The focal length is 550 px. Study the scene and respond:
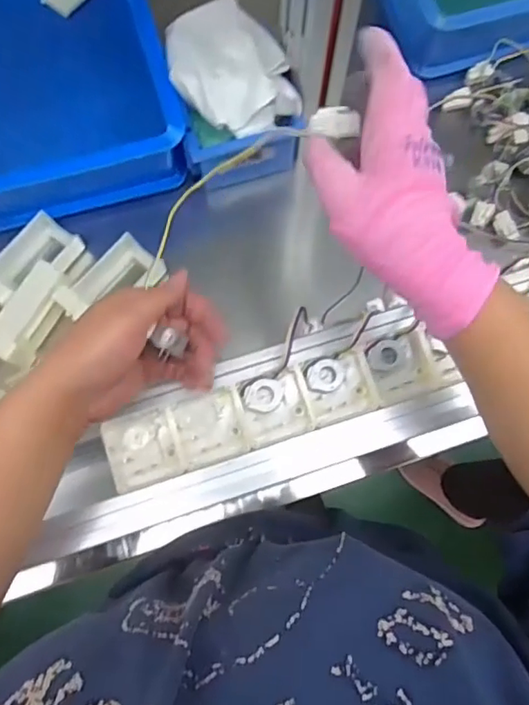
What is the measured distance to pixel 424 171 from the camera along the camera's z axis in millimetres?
291

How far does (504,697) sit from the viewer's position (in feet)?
0.697

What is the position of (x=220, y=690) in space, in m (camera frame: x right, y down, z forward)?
(-0.018, 0.141, 0.233)

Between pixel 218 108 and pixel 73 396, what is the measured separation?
0.336 m

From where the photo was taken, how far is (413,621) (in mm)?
240

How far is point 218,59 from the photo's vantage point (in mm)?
535

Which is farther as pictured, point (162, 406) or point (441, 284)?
point (162, 406)

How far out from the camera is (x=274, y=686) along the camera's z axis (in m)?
0.232

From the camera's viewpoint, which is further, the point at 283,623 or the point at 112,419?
the point at 112,419

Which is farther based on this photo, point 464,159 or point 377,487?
point 377,487

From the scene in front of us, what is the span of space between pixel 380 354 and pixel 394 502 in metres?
0.890

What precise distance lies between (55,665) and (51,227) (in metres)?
0.458

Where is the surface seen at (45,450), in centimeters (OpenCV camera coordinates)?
(-12.9, 5.8, 33.0)

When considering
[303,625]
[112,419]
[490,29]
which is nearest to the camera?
[303,625]

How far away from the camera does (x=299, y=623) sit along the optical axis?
0.827ft

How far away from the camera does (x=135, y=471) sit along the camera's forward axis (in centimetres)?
40.5

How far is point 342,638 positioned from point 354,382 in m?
0.213

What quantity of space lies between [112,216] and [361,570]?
1.576 feet

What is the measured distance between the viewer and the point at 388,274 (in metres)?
0.298

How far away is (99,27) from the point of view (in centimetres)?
67.5

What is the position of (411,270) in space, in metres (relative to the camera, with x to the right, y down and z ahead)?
(0.079, -0.044, 0.291)

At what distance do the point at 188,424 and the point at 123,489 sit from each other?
0.212 feet

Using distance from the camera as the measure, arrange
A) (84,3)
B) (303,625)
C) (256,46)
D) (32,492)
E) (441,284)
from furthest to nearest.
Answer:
(84,3) → (256,46) → (32,492) → (441,284) → (303,625)
